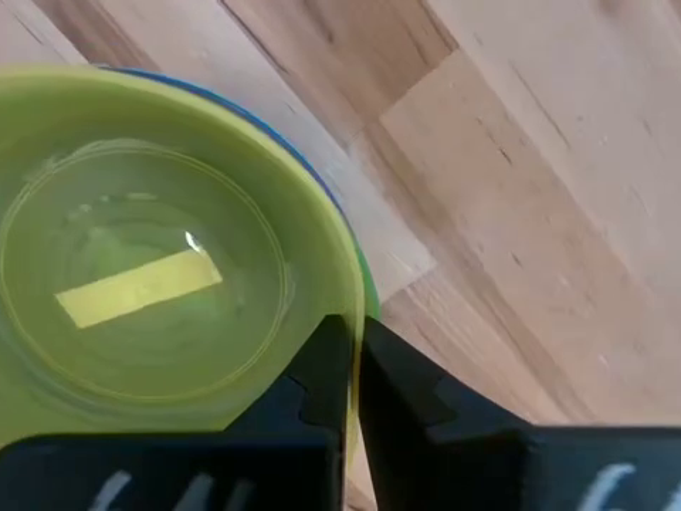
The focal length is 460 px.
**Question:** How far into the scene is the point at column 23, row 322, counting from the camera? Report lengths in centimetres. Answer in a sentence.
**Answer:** Seen from the camera, the point at column 23, row 322 lies at a depth of 13.2 centimetres.

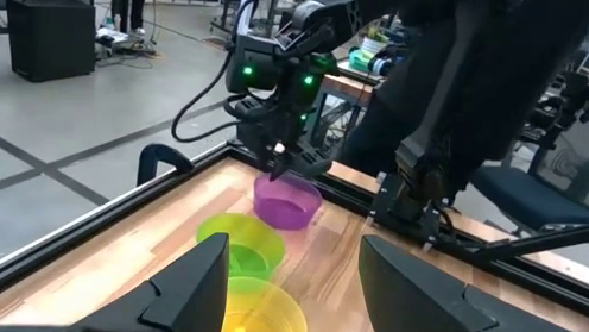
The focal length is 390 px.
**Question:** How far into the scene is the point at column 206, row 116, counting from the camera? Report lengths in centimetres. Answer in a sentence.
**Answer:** Seen from the camera, the point at column 206, row 116 lies at a depth of 316.4 centimetres.

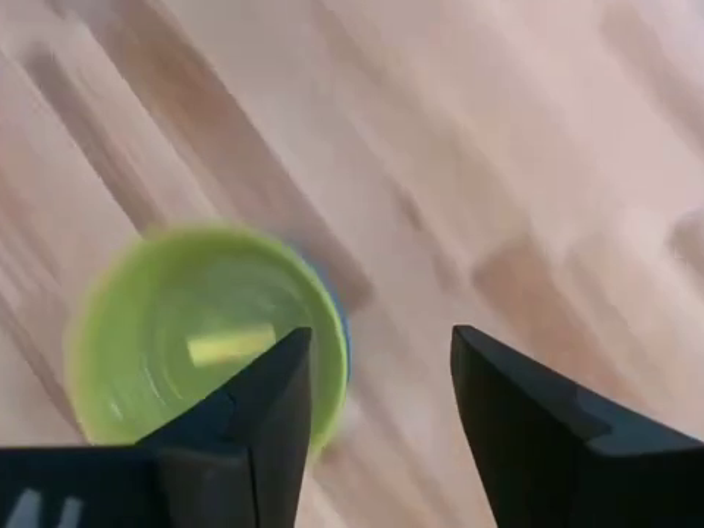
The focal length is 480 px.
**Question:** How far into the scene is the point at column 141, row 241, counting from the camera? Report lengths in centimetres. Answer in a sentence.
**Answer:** Seen from the camera, the point at column 141, row 241 lies at a depth of 26.6 centimetres.

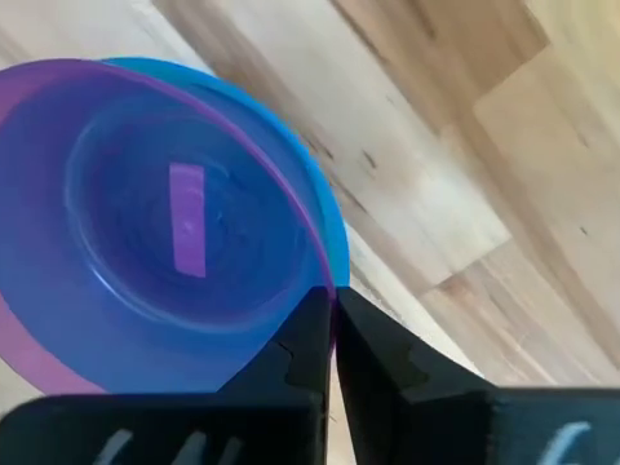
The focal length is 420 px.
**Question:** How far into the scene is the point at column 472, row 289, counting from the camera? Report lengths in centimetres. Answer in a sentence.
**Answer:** Seen from the camera, the point at column 472, row 289 lies at a depth of 17.0 centimetres.

